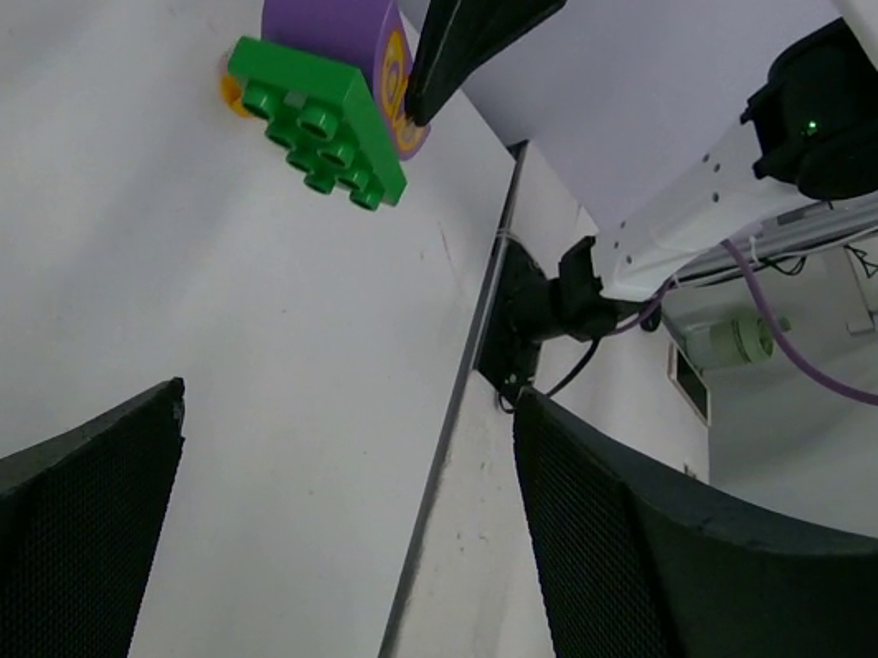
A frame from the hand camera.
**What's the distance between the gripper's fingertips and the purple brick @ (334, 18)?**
roughly 3.3 inches

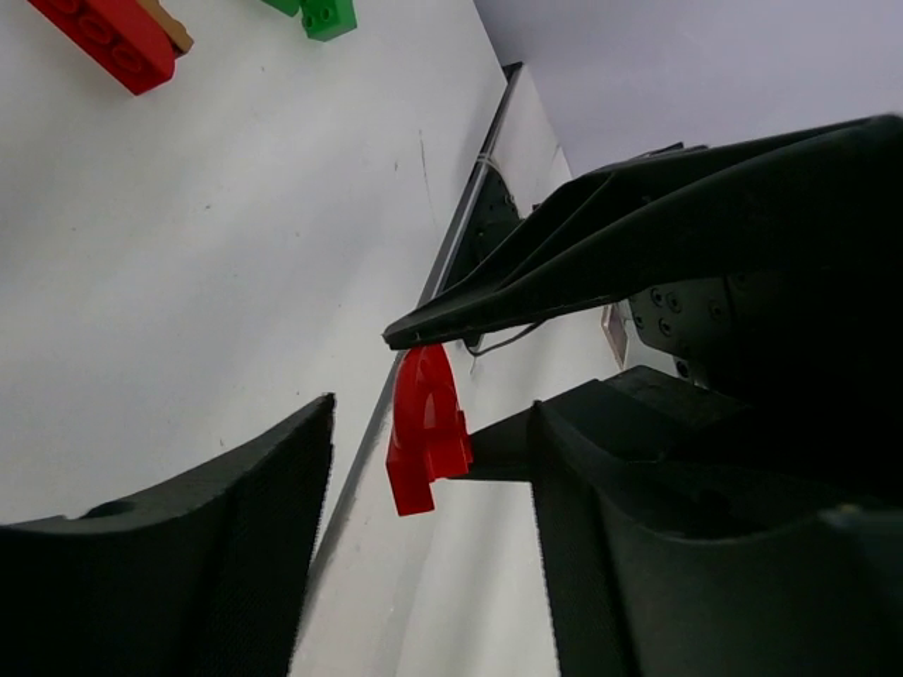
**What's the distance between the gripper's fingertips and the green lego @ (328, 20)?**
roughly 13.2 inches

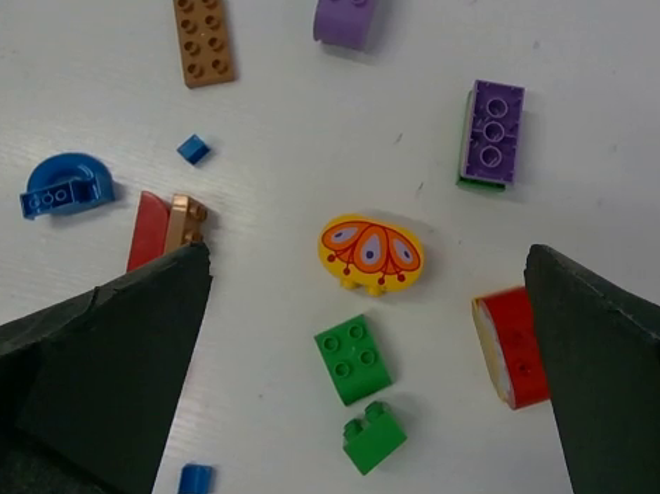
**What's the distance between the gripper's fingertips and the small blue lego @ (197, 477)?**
roughly 9.9 inches

